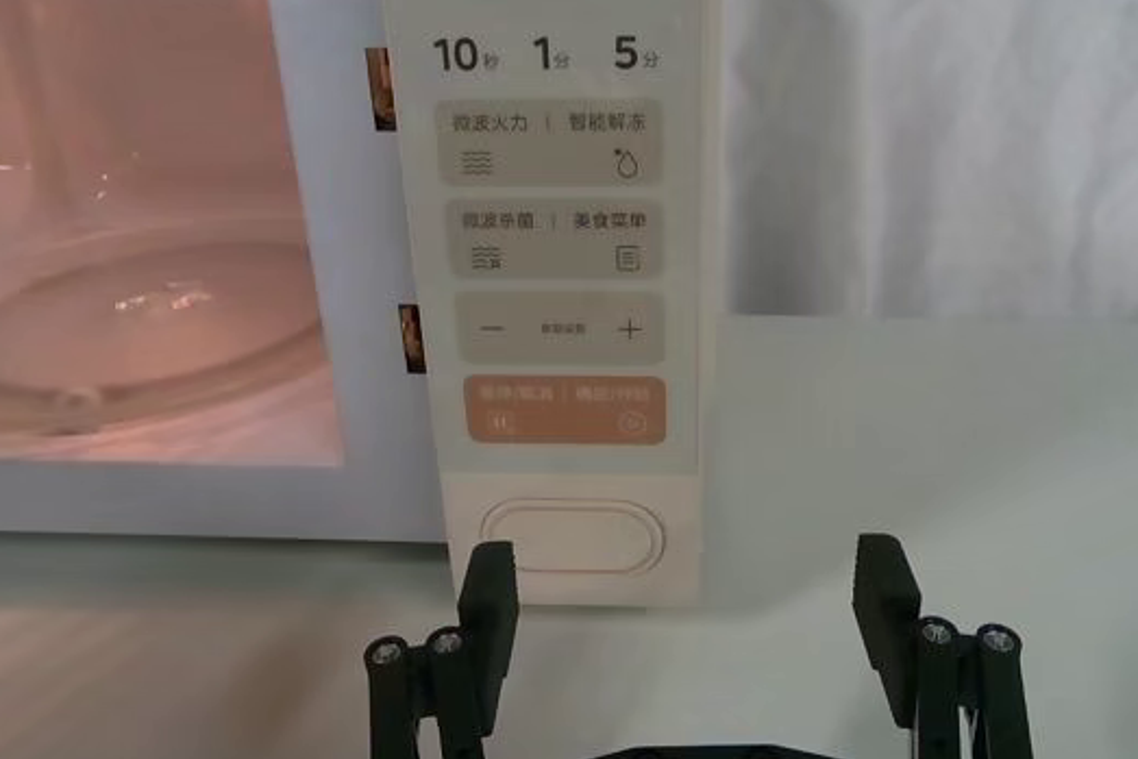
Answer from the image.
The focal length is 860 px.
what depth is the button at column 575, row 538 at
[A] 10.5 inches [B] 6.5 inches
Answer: A
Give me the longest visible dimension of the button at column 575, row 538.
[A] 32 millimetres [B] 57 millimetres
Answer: B
